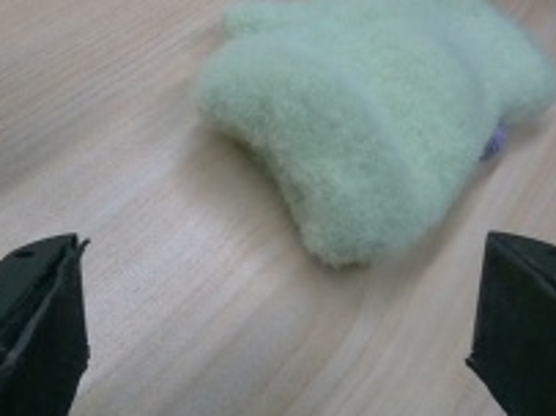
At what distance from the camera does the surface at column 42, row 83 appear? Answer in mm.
Depth: 158mm.

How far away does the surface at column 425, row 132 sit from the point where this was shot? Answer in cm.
It's roughly 15.0cm from the lens.

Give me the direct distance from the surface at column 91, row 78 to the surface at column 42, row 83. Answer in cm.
Roughly 1.3cm.

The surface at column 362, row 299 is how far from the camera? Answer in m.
Its depth is about 0.147m.

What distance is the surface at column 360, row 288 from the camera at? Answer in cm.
14.8cm.

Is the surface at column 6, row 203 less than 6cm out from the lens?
no

